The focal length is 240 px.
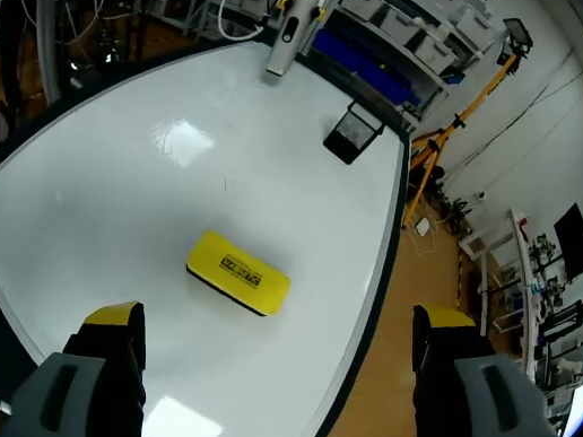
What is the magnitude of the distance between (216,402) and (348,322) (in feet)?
0.64

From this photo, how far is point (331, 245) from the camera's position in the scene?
1.132ft

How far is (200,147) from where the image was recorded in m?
0.33

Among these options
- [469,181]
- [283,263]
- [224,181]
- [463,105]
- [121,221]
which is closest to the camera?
[121,221]

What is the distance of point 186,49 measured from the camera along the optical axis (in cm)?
44.5

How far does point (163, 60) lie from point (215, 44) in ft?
0.62

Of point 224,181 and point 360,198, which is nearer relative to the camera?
point 224,181

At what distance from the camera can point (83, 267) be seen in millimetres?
182

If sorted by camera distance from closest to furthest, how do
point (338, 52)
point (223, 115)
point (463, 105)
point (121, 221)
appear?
1. point (121, 221)
2. point (223, 115)
3. point (338, 52)
4. point (463, 105)

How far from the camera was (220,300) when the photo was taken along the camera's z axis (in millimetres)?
243

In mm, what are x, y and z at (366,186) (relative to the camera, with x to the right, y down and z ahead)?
(149, -61, 452)

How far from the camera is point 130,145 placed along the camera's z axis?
0.901 feet

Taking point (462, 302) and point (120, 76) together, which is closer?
point (120, 76)

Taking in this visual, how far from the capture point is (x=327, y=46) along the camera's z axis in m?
1.49

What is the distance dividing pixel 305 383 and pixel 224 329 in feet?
0.38

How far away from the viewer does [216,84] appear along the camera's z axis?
416 millimetres

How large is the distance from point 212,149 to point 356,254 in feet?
0.89

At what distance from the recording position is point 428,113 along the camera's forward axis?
1596 millimetres

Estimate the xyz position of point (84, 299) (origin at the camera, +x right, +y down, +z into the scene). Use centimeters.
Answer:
(-21.5, 9.1, 16.8)

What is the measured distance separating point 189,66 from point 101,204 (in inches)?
14.78

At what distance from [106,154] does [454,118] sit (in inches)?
100.04

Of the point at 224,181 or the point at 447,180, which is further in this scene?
the point at 447,180

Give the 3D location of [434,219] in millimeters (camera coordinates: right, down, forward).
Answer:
(1403, 29, 2040)
